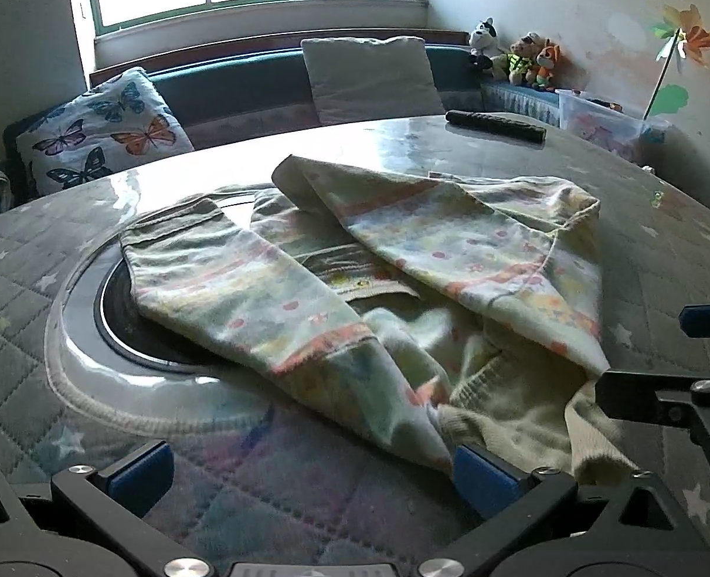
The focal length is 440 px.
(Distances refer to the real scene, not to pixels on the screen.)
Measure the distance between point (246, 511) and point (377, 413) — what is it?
75 mm

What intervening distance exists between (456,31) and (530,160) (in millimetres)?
2280

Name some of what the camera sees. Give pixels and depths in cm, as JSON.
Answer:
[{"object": "crumpled pastel-patterned garment", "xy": [370, 279], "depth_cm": 29.7}]

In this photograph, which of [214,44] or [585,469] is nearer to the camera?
[585,469]

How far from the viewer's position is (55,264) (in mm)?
343

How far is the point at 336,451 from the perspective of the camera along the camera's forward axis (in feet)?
0.640

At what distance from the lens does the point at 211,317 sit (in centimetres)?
25.9

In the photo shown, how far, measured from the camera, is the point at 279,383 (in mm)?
220

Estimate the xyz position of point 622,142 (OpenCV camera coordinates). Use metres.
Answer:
(0.980, -0.556, 1.309)

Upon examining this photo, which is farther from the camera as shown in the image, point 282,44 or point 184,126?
point 282,44

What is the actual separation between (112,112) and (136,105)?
0.325 ft

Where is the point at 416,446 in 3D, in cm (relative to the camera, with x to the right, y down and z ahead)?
(2.8, 6.9, 18.1)

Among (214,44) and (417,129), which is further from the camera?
(214,44)

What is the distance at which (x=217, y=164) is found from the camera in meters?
0.529

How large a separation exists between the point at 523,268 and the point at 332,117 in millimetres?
1692

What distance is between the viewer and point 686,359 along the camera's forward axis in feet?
0.788

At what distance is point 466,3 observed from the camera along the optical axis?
2.131 m

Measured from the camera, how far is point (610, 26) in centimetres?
136.5
